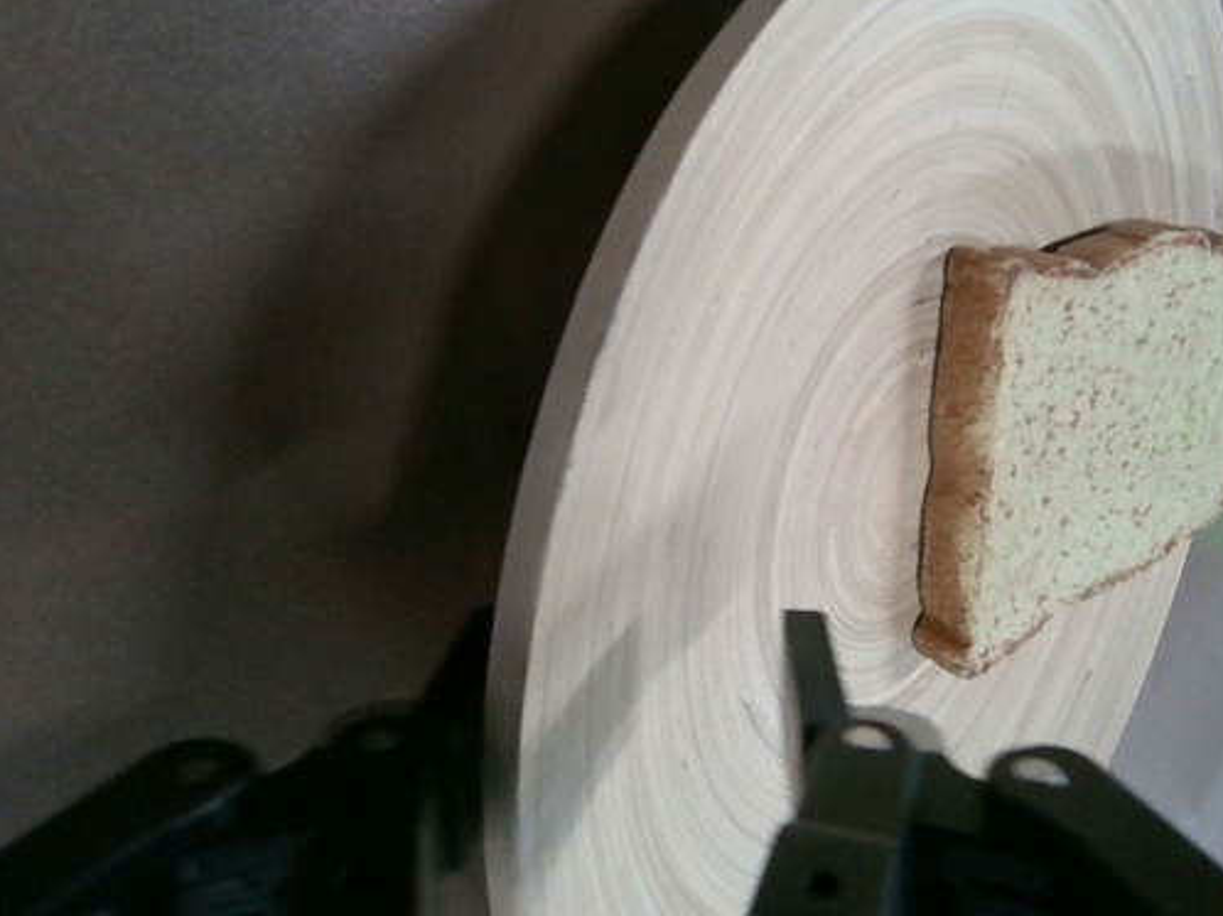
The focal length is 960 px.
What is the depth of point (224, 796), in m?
0.108
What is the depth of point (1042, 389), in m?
0.248
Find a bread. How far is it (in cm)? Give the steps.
Location: (1101, 364)
Endpoints: (1085, 597), (1113, 227)
Apparent size = sqrt((1113 - 1085)^2 + (597 - 227)^2) = 371 px
Physical size: about 11.0 cm
Distance from the camera = focal length * physical size / apparent size = 960 * 11.0 / 371 = 28.5 cm
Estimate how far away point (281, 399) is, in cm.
14.0
